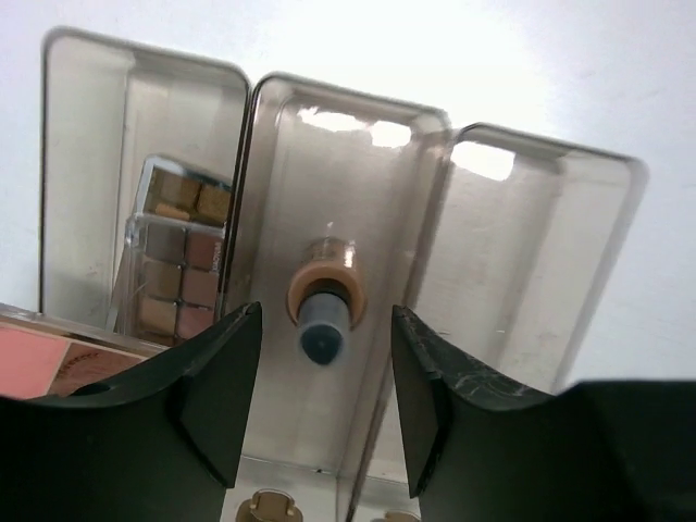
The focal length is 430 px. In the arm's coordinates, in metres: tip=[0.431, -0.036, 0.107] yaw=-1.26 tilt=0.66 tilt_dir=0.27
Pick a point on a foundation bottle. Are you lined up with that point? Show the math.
Foundation bottle: at (323, 310)
Going straight down, the gripper lands at: (324, 307)
Offset right in the image ≈ -0.001 m
Offset up in the image ≈ -0.002 m
Image right, in the arm's axes = (cos(yaw), sin(yaw)) = (cos(-1.26), sin(-1.26)) = (0.306, -0.952)
Image up, in the arm's axes = (-sin(yaw), cos(yaw)) = (0.952, 0.306)
Move = offset right × image right + offset up × image up = -0.001 × (0.306, -0.952) + (-0.002) × (0.952, 0.306) = (-0.002, 0.000) m
New position = tip + move = (0.431, -0.036) + (-0.002, 0.000) = (0.429, -0.036) m
Length of the move = √((-0.002)² + 0.000²) = 0.002 m
Lined up (within 0.02 m)? 0.002 < 0.02, so yes
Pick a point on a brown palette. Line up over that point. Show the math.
Brown palette: at (179, 255)
Going straight down, the gripper lands at: (324, 307)
Offset right in the image ≈ -0.076 m
Offset up in the image ≈ 0.005 m
Image right, in the arm's axes = (cos(yaw), sin(yaw)) = (cos(-1.26), sin(-1.26)) = (0.306, -0.952)
Image up, in the arm's axes = (-sin(yaw), cos(yaw)) = (0.952, 0.306)
Move = offset right × image right + offset up × image up = -0.076 × (0.306, -0.952) + 0.005 × (0.952, 0.306) = (-0.018, 0.074) m
New position = tip + move = (0.431, -0.036) + (-0.018, 0.074) = (0.413, 0.038) m
Length of the move = √((-0.018)² + 0.074²) = 0.076 m
Lined up before moving (within 0.02 m)? 0.076 ≥ 0.02, so no
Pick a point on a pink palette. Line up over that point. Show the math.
Pink palette: at (37, 364)
Going straight down, the gripper lands at: (324, 307)
Offset right in the image ≈ -0.126 m
Offset up in the image ≈ -0.034 m
Image right, in the arm's axes = (cos(yaw), sin(yaw)) = (cos(-1.26), sin(-1.26)) = (0.306, -0.952)
Image up, in the arm's axes = (-sin(yaw), cos(yaw)) = (0.952, 0.306)
Move = offset right × image right + offset up × image up = -0.126 × (0.306, -0.952) + (-0.034) × (0.952, 0.306) = (-0.071, 0.110) m
New position = tip + move = (0.431, -0.036) + (-0.071, 0.110) = (0.360, 0.074) m
Length of the move = √((-0.071)² + 0.110²) = 0.131 m
Lined up before moving (within 0.02 m)? 0.131 ≥ 0.02, so no
